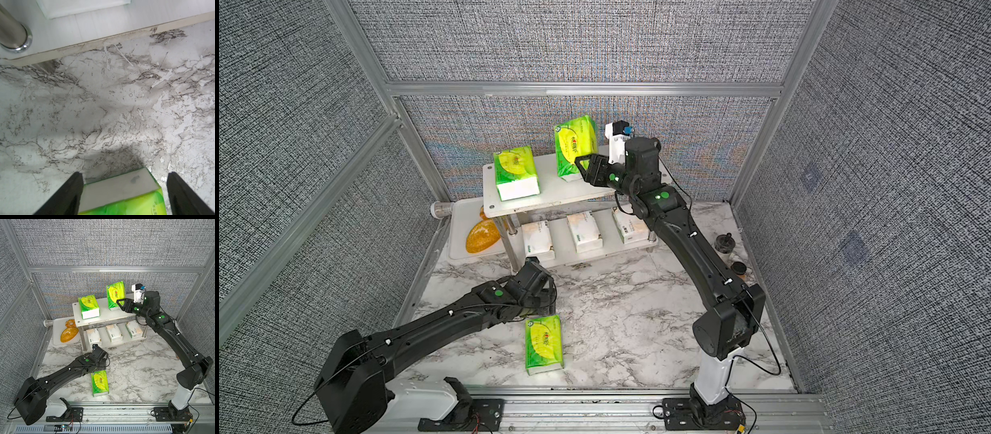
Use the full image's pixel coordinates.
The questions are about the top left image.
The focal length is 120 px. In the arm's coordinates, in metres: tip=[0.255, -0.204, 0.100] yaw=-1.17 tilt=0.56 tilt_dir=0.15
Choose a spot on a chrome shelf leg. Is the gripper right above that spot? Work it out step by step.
Chrome shelf leg: pixel (3, 27)
Going straight down, the gripper lands at: (113, 148)
Gap right in the image ≈ -0.095 m
Gap up in the image ≈ 0.111 m
Image right, in the arm's axes = (cos(yaw), sin(yaw)) = (cos(-1.17), sin(-1.17)) = (0.390, -0.921)
Image up, in the arm's axes = (-sin(yaw), cos(yaw)) = (0.921, 0.390)
Move = gap right × image right + gap up × image up = -0.095 × (0.390, -0.921) + 0.111 × (0.921, 0.390) = (0.065, 0.131) m
Goal = tip + move = (0.255, -0.204) + (0.065, 0.131) = (0.320, -0.073) m
Length of the move = √(0.065² + 0.131²) = 0.146 m
Lined up (within 0.02 m)? 0.146 ≥ 0.02, so no
